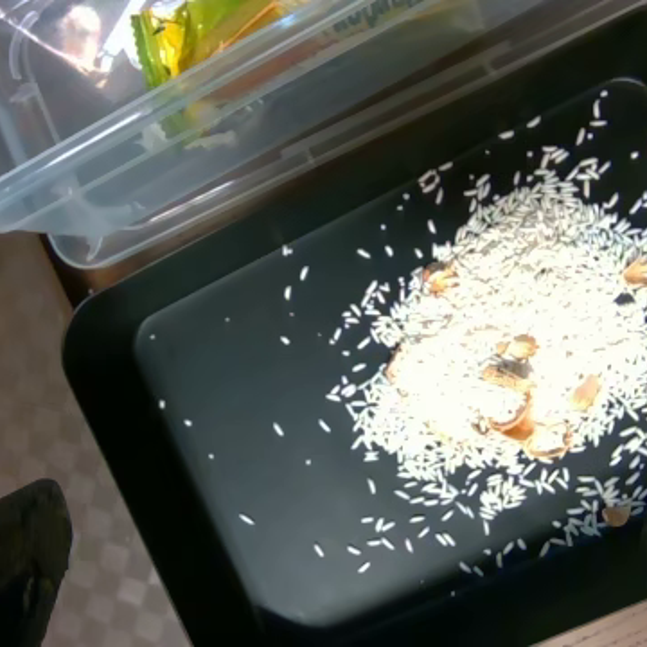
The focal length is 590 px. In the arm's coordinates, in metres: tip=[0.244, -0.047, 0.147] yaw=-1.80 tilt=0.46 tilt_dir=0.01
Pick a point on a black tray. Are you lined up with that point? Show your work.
Black tray: pixel (157, 347)
Spot straight below the gripper: (393, 410)
Gap right in the image ≈ -0.106 m
Gap up in the image ≈ 0.027 m
Image right, in the arm's axes = (cos(yaw), sin(yaw)) = (cos(-1.80), sin(-1.80)) = (-0.227, -0.974)
Image up, in the arm's axes = (-sin(yaw), cos(yaw)) = (0.974, -0.227)
Move = gap right * image right + gap up * image up = -0.106 * (-0.227, -0.974) + 0.027 * (0.974, -0.227) = (0.050, 0.097) m
Target = tip + move = (0.244, -0.047) + (0.050, 0.097) = (0.294, 0.050) m
Distance to move = sqrt(0.050^2 + 0.097^2) = 0.109 m
Lined up (within 0.02 m)? 0.109 >= 0.02, so no
